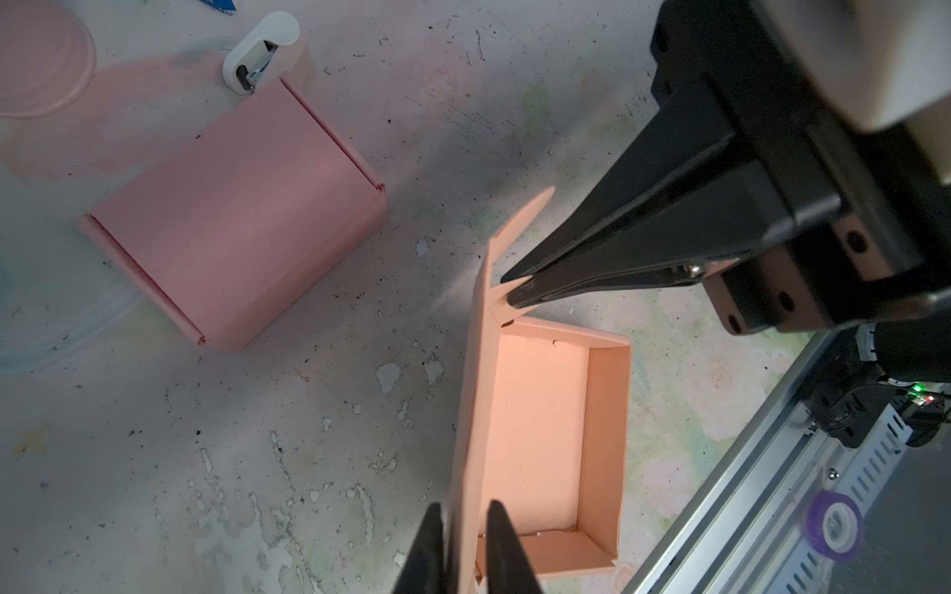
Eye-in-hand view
| left-right and up-down from the gripper's centerline to the finished pink box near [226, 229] | left 5.9 inches, up 1.7 inches |
| range to the finished pink box | 8.4 inches |
